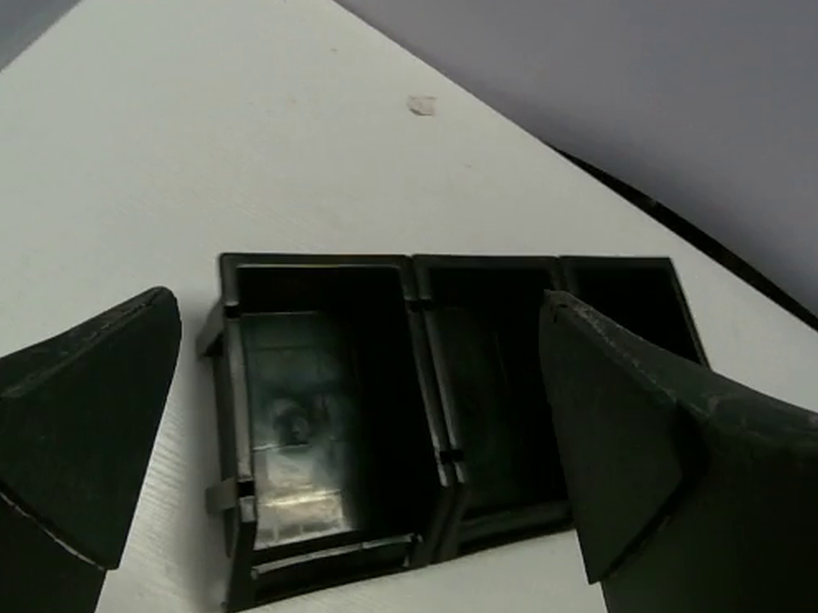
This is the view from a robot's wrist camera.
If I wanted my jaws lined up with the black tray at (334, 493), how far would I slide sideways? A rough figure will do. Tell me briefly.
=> 1 in left.
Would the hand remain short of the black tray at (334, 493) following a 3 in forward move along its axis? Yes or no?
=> no
